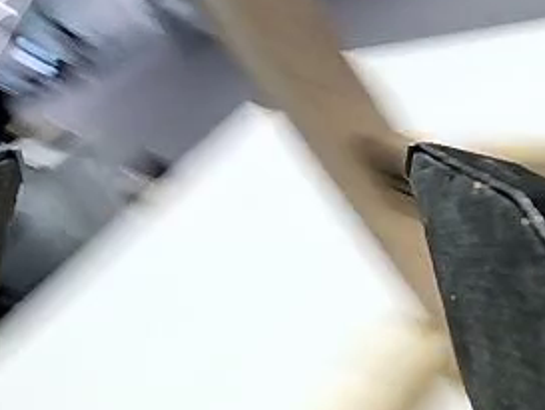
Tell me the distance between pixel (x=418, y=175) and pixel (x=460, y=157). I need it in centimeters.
Estimated: 1.2 centimeters.
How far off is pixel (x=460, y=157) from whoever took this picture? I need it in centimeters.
Around 9.1 centimeters.
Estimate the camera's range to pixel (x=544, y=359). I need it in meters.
Somewhere near 0.071 meters.
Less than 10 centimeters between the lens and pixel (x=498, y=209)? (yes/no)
Yes.
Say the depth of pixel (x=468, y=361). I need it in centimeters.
9.0 centimeters from the camera.
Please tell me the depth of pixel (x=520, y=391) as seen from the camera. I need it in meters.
It's about 0.077 meters away.
